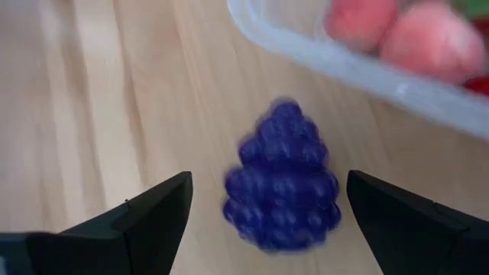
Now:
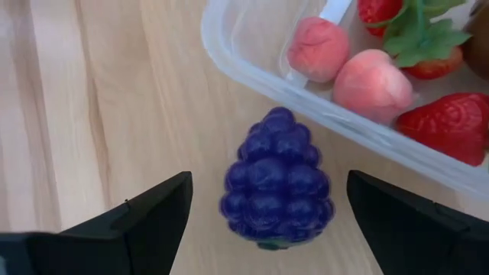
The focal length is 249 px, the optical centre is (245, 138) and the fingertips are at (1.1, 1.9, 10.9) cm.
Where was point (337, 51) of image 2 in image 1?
[381, 12]
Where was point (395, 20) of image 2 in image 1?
out of view
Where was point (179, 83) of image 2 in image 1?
[210, 65]
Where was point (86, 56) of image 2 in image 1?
[123, 47]
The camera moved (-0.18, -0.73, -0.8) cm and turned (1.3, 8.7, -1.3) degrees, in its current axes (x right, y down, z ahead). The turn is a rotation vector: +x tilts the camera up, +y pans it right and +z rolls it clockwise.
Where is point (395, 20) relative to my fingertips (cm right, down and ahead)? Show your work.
Same point in image 1: out of view, so can't triangulate
Estimated depth ≈ 10.8 cm
Right of the camera = (x − centre x) × depth ÷ focal length = (395 − 245) × 10.8 ÷ 249 = 6.5 cm
Down from the camera = (y − centre y) × depth ÷ focal length = (20 − 138) × 10.8 ÷ 249 = -5.1 cm
From the fingertips = (right, down, depth) − fingertips = (6.5, -5.1, 10.8) − (1.1, 1.9, 10.9) = (5.4, -7.0, -0.1) cm
Between the fingers? no
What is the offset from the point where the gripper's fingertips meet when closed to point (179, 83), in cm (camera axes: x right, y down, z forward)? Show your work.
Same point in image 1: (210, 65)
Lens distortion: small
Corrected for the turn = (210, 65) rotated by (-1.3, -8.7, 1.3) degrees = (172, 68)
Shift in y = 68 − 83 = -15 px
Pixels from centre = 68 − 138 = -70 px
Depth = (focal length × move down − pixels from centre × move ahead) ÷ shift = (249 × (-0.73) − (-70) × (-0.8)) ÷ (-15) = (-181.77 − 56) ÷ (-15) = -237.77 ÷ (-15) = 15.9 cm
Right of the camera = (x − centre x) × depth ÷ focal length = (179 − 245) × 15.9 ÷ 249 = -4.2 cm
Down from the camera = (y − centre y) × depth ÷ focal length = (83 − 138) × 15.9 ÷ 249 = -3.5 cm
From the fingertips = (right, down, depth) − fingertips = (-4.2, -3.5, 15.9) − (1.1, 1.9, 10.9) = (-5.3, -5.4, 5.0) cm
Between the fingers? no
